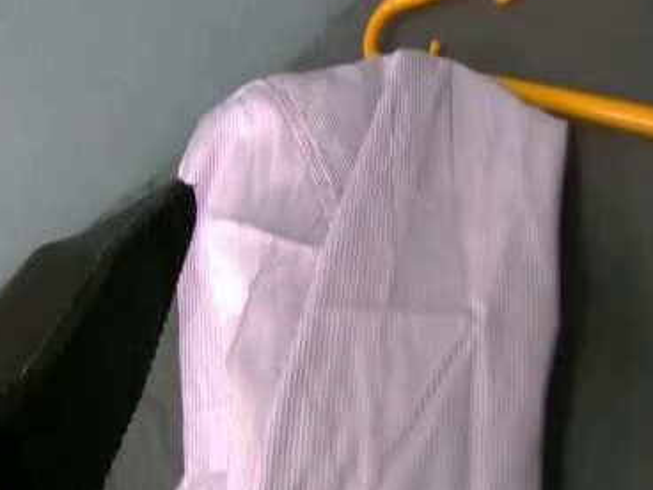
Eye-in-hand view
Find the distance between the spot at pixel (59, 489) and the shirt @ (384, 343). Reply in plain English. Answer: 0.168 m
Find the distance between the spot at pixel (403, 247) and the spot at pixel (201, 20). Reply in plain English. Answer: 0.338 m
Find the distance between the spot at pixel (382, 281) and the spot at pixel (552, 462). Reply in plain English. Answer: 0.093 m
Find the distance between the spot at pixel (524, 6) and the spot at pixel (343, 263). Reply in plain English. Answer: 0.180 m
